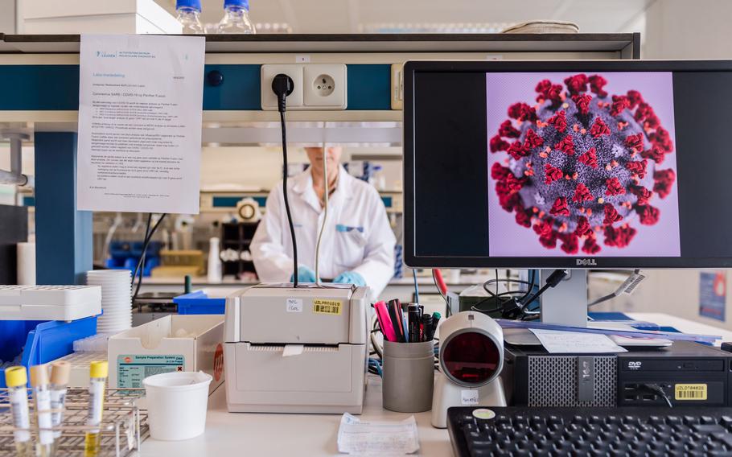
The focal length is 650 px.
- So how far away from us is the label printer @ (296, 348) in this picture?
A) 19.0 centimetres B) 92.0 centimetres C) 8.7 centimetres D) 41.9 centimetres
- B)
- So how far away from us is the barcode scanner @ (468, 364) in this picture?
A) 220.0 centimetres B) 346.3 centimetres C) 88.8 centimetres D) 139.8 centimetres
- C)
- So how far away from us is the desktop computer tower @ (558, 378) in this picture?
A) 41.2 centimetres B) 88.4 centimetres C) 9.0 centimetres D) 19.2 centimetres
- B)
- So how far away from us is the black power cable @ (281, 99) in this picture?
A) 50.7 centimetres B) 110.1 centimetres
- B)
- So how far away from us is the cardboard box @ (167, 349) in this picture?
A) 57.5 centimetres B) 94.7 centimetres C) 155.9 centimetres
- B)
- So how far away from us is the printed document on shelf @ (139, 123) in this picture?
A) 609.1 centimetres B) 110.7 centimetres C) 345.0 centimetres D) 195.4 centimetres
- B)
